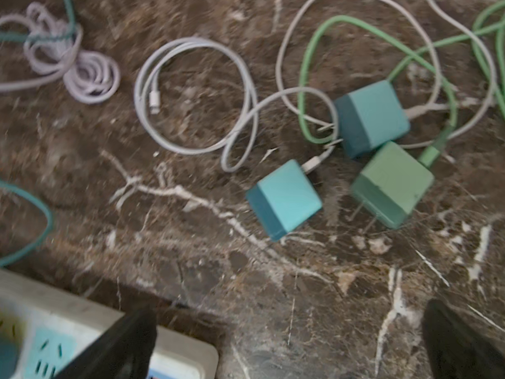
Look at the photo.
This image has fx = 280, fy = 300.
Which direction, right or left as seen in the image, should the long white power strip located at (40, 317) be nudged to get it closer to the teal adapter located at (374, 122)? -> right
Suppose each object is pasted where the other one was. Is the teal adapter now to the left or right of the long white power strip? -> left
Reading the photo as a north-up map, which of the long white power strip or the teal adapter would you reach first when walking in from its southern edge? -> the long white power strip
